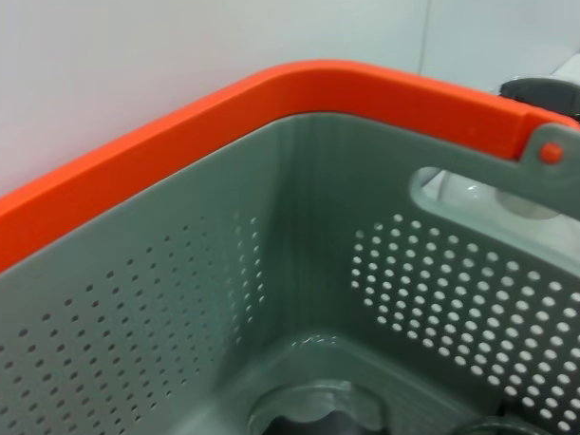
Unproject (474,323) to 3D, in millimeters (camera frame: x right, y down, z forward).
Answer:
(97, 56, 309)

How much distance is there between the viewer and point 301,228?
328 millimetres

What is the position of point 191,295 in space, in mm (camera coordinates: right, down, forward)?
(-50, 40, 295)

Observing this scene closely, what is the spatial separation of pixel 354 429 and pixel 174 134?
153 mm

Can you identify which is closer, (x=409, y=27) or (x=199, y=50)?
(x=199, y=50)

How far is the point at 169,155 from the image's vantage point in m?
0.243

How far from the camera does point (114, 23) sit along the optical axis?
22.9 centimetres

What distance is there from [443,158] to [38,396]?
8.12 inches

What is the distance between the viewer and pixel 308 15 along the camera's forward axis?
1.026 feet

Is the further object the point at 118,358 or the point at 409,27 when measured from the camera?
the point at 409,27

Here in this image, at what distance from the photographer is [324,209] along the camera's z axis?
318 mm

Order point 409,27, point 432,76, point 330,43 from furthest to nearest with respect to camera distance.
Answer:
point 432,76
point 409,27
point 330,43

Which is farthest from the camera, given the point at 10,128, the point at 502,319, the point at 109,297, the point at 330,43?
the point at 330,43

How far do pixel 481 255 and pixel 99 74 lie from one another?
0.631 ft

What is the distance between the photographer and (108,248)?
0.784ft

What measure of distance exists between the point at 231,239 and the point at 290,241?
47mm

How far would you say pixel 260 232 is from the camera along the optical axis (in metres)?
0.315

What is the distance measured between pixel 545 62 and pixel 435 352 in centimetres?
42.4

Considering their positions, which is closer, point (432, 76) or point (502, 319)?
point (502, 319)

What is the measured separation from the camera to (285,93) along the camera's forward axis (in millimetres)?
273

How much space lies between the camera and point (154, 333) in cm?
28.6

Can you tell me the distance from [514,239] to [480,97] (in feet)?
0.230

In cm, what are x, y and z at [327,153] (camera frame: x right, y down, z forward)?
(1.9, -3.3, 29.6)
